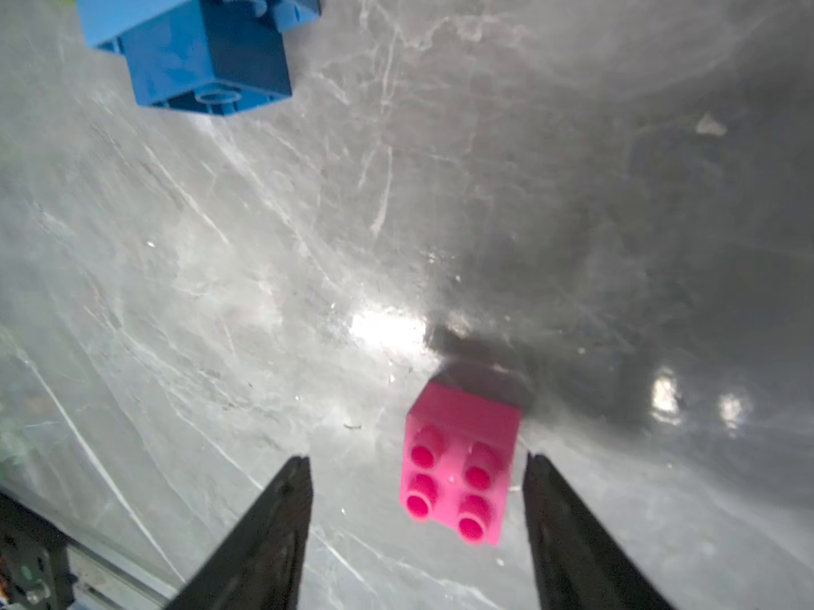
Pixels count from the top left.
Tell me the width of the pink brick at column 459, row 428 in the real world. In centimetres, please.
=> Roughly 2.9 cm.
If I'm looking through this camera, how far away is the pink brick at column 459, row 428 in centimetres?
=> Roughly 10.7 cm.
